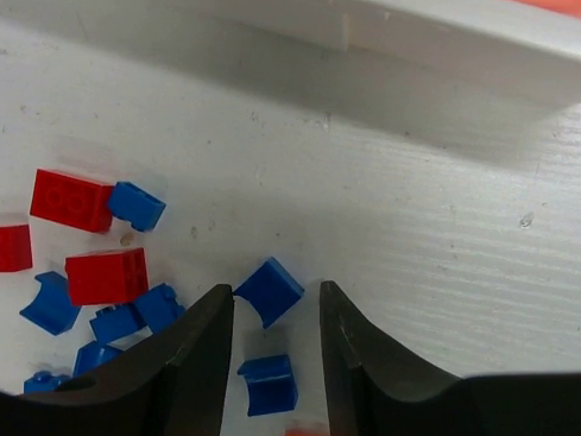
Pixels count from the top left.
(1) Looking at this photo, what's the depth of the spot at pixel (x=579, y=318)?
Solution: Roughly 14.0cm
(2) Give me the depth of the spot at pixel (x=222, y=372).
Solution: Roughly 11.6cm
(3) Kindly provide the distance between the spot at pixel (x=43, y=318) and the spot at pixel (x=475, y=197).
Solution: Roughly 14.9cm
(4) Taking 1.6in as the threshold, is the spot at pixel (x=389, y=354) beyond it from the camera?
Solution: Yes
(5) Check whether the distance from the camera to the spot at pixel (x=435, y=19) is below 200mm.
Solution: Yes
